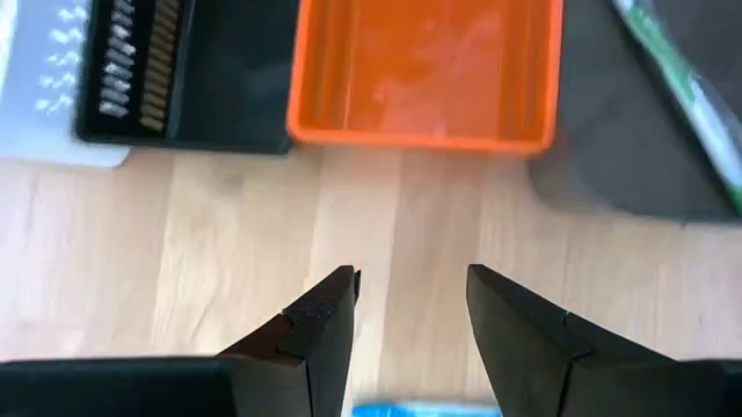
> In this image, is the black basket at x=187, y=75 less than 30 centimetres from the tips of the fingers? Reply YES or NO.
YES
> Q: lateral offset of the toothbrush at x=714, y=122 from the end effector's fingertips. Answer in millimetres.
It's 154 millimetres to the right.
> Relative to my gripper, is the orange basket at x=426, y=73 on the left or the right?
The answer is right.
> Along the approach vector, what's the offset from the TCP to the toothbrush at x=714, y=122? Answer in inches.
About 3.4 inches.
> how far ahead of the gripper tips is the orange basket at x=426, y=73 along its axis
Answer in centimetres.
The orange basket at x=426, y=73 is 13.3 centimetres ahead.
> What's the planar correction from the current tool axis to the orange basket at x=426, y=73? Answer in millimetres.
It's 19 millimetres to the right and 57 millimetres up.
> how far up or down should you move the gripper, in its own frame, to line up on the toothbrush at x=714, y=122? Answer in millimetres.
The up/down offset of the toothbrush at x=714, y=122 from the tool axis, in the gripper's own frame, is 35 millimetres up.
